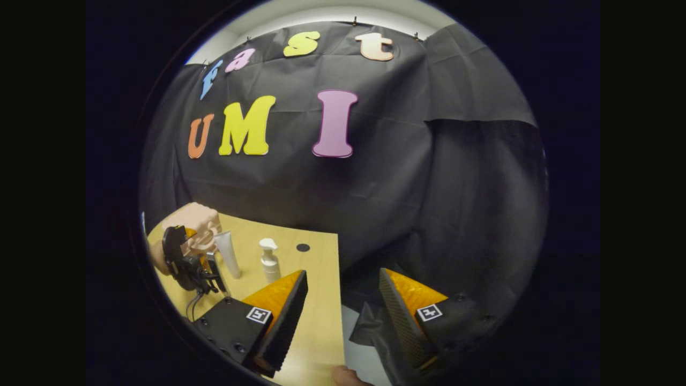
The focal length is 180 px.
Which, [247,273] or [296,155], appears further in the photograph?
[296,155]

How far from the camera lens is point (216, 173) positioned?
733mm

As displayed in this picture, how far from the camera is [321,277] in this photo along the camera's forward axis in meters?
0.537

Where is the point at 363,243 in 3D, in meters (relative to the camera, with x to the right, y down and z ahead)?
(0.114, 0.193, 0.864)

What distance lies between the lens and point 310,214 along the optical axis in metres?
0.809

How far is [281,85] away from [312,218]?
0.754m

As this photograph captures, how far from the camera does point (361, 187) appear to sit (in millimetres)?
772

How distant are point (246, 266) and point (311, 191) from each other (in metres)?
0.450

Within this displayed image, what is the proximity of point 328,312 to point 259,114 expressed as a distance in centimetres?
91.8

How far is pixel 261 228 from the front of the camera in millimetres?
775

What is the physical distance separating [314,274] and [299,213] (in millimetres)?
360

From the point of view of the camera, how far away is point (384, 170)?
75.0 cm

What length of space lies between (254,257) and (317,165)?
494mm

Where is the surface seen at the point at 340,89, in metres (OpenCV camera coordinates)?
(-0.002, -0.603, 0.613)

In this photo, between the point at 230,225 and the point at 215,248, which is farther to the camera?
the point at 230,225

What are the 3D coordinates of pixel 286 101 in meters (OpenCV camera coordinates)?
(-0.246, -0.552, 0.626)

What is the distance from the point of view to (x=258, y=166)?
72.7cm

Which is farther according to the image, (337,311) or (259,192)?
(259,192)

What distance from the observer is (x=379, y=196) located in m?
0.787

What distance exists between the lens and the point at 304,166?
0.729 meters

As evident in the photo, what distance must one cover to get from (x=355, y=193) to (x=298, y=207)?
10.60 inches
